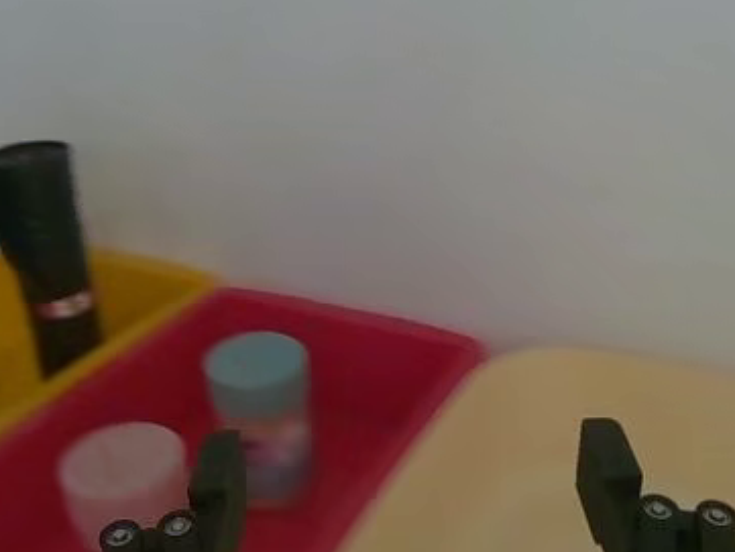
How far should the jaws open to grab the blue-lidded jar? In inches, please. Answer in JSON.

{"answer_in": 1.7}

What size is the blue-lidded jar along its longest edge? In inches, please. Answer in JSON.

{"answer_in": 3.4}

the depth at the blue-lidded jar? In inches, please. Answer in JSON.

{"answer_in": 15.1}

